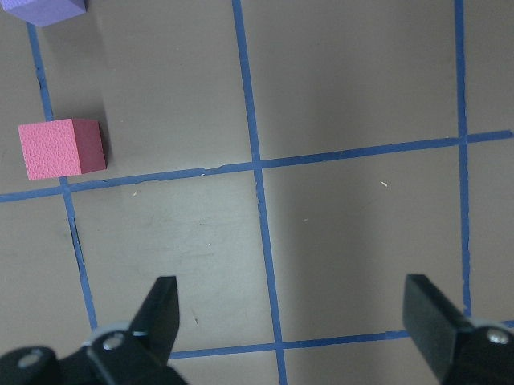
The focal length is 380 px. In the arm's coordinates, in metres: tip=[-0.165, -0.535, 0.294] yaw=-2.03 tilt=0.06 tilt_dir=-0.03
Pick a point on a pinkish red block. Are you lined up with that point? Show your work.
Pinkish red block: pixel (59, 147)
Going straight down, the gripper lands at: (284, 185)
Gap right in the picture ≈ -0.235 m
Gap up in the picture ≈ 0.051 m
Picture right, in the arm's axes = (cos(yaw), sin(yaw)) = (cos(-2.03), sin(-2.03)) = (-0.443, -0.896)
Picture up, in the arm's axes = (-sin(yaw), cos(yaw)) = (0.896, -0.443)
Move = gap right × picture right + gap up × picture up = -0.235 × (-0.443, -0.896) + 0.051 × (0.896, -0.443) = (0.150, 0.188) m
Goal = tip + move = (-0.165, -0.535) + (0.150, 0.188) = (-0.015, -0.347) m
Length of the move = √(0.150² + 0.188²) = 0.241 m
Lined up (within 0.02 m)? 0.241 ≥ 0.02, so no
